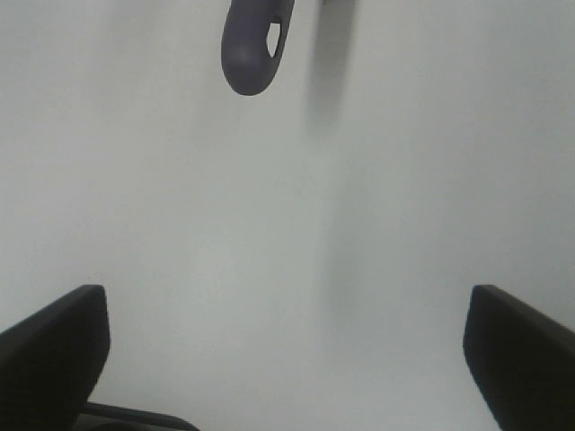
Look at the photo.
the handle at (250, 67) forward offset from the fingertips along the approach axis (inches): 5
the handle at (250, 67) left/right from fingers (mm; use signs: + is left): 16
